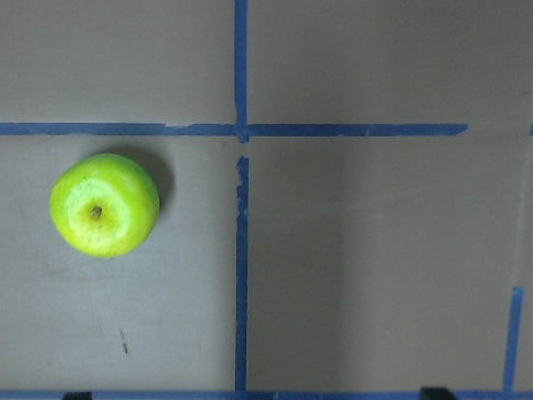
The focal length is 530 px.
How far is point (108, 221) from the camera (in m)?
0.391
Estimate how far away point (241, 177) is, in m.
0.445
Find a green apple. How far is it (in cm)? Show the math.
Location: (106, 202)
Opposite edges: (63, 237), (147, 174)
Size in pixels = √((147 − 63)² + (237 − 174)²) = 105 px
Actual size ≈ 7.9 cm
Depth = focal length × actual size ÷ size in pixels = 530 × 7.9 ÷ 105 = 39.9 cm
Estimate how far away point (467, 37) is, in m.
0.423
